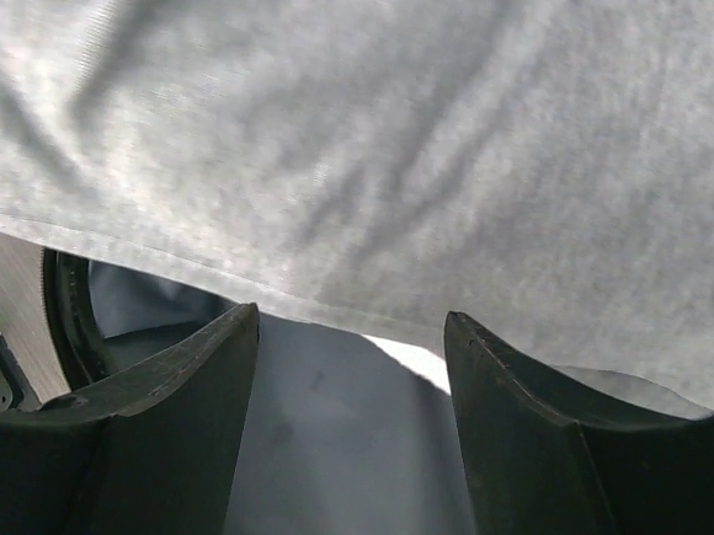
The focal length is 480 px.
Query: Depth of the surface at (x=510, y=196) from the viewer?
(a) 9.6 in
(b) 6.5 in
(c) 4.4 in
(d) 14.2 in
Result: b
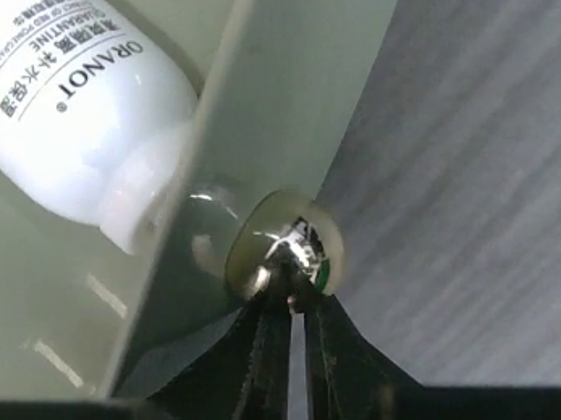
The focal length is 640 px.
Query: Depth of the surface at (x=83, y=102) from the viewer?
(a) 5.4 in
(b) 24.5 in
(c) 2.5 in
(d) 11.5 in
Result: a
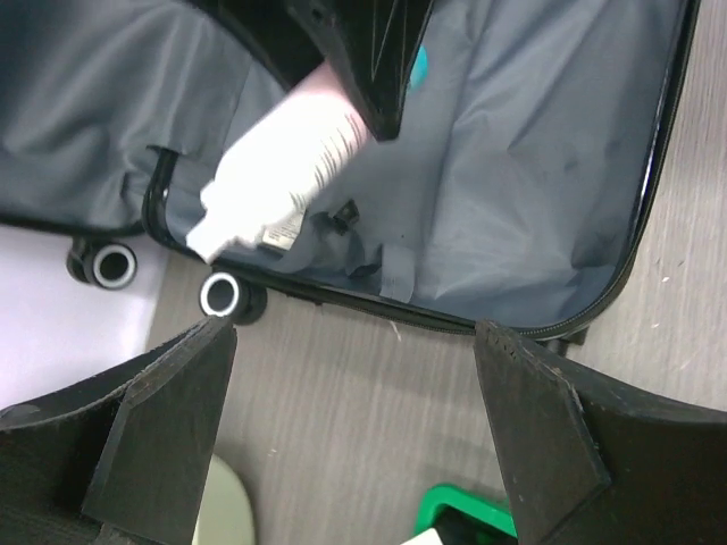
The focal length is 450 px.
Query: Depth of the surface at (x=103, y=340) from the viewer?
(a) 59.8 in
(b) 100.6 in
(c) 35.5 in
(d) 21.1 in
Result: d
